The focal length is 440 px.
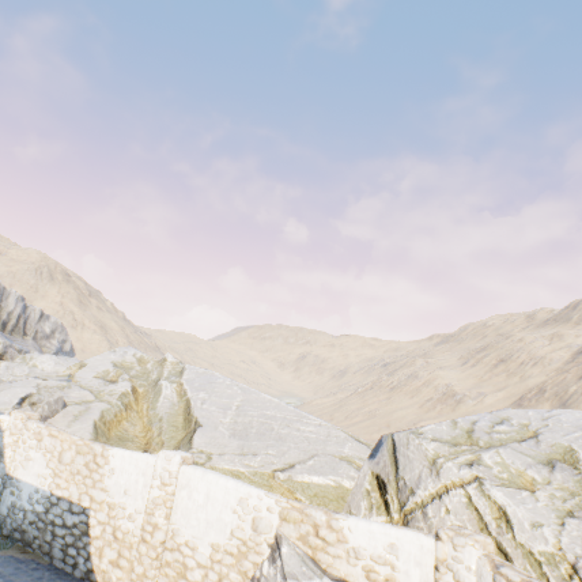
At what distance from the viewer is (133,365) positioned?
80.8 ft

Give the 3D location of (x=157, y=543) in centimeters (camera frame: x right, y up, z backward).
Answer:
(-302, -559, -992)

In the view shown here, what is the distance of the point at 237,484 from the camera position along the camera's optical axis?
964 cm

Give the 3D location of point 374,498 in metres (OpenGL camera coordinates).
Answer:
(1.87, -4.71, -10.41)

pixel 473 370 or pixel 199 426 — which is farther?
pixel 473 370

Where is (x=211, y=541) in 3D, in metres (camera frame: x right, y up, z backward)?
(-1.72, -5.28, -9.50)

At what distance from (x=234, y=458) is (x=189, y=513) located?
11.1 ft

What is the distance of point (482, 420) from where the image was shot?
1233 centimetres

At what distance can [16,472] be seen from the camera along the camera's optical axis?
42.3ft

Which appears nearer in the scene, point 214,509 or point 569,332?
point 214,509

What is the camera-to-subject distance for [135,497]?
10698 millimetres

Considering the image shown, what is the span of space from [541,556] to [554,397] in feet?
173

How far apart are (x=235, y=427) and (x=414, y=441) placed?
6.82 meters

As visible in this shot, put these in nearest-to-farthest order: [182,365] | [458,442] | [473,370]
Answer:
[458,442]
[182,365]
[473,370]

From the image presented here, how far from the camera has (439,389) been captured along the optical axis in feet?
244

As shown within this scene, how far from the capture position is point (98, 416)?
55.3ft

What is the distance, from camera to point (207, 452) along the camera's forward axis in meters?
13.6

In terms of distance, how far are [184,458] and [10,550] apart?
5.76 metres

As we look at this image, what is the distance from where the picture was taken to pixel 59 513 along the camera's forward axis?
11668 mm

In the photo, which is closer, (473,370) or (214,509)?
(214,509)

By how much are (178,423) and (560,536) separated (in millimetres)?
12751

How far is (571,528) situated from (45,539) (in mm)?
12103

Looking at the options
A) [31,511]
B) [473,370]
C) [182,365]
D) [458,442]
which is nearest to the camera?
[458,442]
